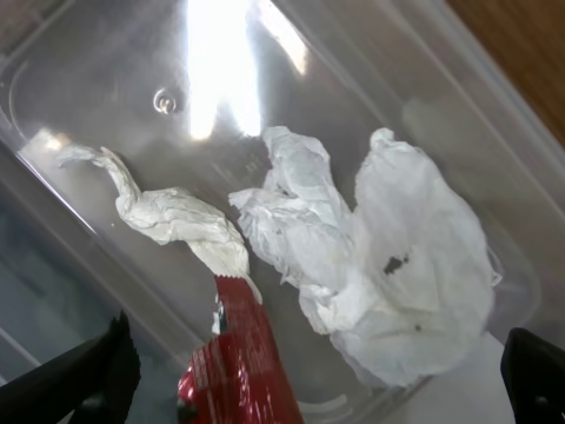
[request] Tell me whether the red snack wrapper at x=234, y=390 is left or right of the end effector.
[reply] I'd say left.
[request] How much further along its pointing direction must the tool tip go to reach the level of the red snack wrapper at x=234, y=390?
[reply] Looks like 3 cm.
